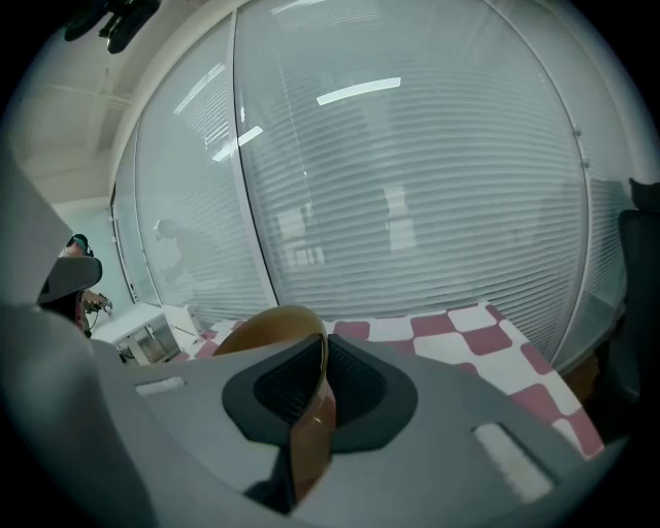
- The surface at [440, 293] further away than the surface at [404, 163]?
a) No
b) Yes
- b)
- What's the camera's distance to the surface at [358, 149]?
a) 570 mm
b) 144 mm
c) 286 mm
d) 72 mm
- c)
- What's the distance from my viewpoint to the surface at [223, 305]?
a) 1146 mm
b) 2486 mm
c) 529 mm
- c)
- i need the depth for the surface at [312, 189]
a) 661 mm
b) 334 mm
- b)
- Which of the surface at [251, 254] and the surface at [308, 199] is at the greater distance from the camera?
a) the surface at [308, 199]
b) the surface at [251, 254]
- b)
